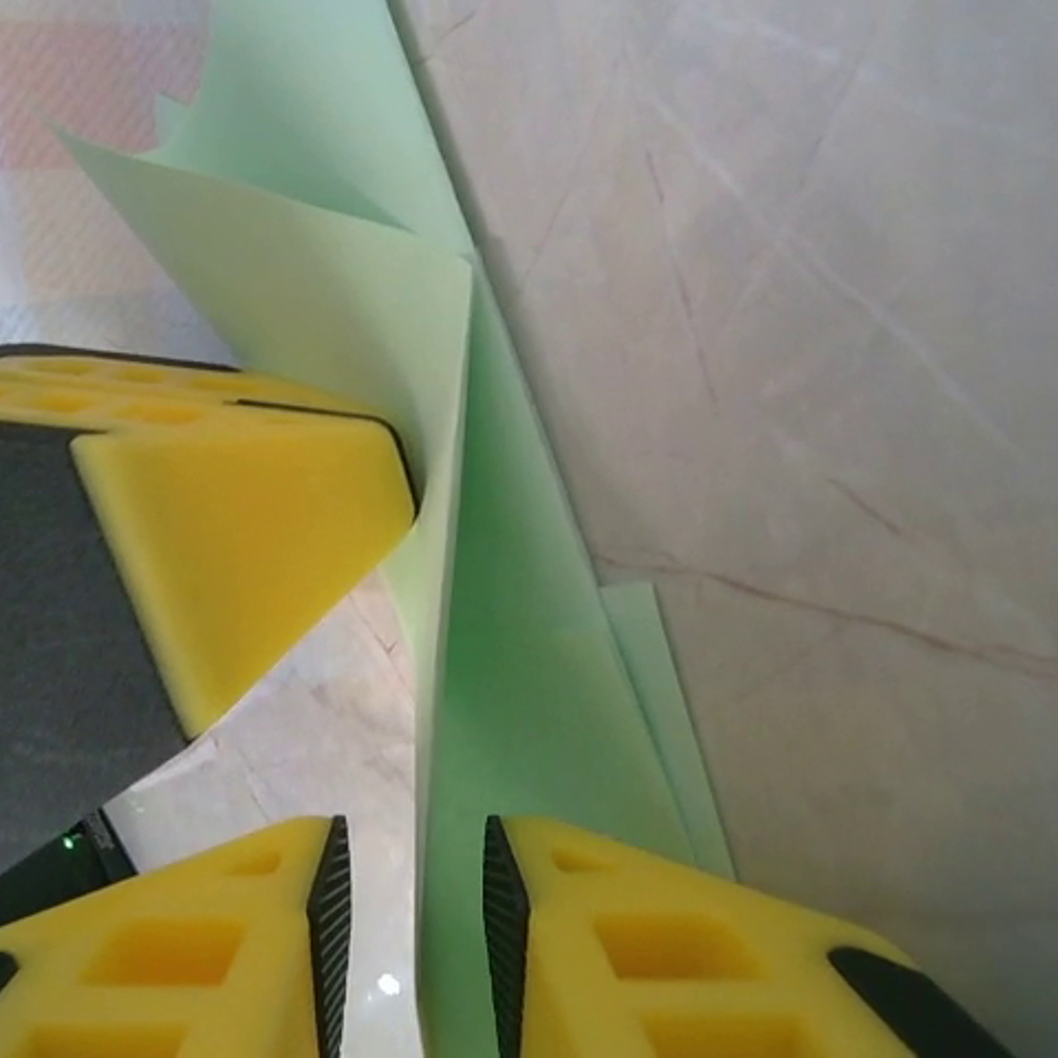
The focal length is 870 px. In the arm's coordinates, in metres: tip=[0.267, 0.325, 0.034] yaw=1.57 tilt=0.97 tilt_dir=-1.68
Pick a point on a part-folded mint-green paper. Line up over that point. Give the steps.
Part-folded mint-green paper: pixel (292, 197)
Going straight down, the gripper lands at: (566, 782)
Offset right in the picture: about -0.057 m
Offset up in the picture: about 0.066 m
Picture right, in the arm's axes = (cos(yaw), sin(yaw)) = (cos(1.57), sin(1.57)) = (0.001, 1.000)
Picture up, in the arm's axes = (-sin(yaw), cos(yaw)) = (-1.000, 0.001)
Move = offset right * picture right + offset up * picture up = -0.057 * (0.001, 1.000) + 0.066 * (-1.000, 0.001) = (-0.066, -0.057) m
Target = tip + move = (0.267, 0.325) + (-0.066, -0.057) = (0.201, 0.268) m
Length of the move = sqrt((-0.066)^2 + (-0.057)^2) = 0.087 m
Lined up before moving (within 0.02 m)? 0.087 >= 0.02, so no
